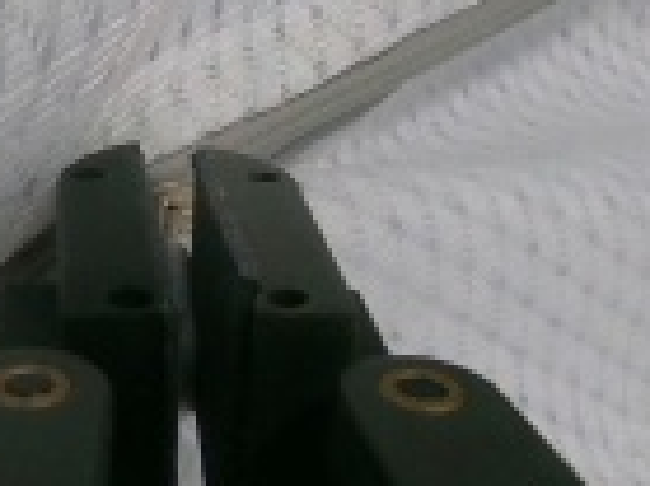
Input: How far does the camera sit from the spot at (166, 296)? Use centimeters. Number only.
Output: 8.7
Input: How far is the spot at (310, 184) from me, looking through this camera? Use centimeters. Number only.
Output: 15.2
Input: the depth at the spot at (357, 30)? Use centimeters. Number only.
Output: 16.8
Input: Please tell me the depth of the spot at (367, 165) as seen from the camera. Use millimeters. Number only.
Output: 165
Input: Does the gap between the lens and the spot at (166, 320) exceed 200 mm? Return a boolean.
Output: false
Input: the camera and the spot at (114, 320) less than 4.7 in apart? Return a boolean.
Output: true
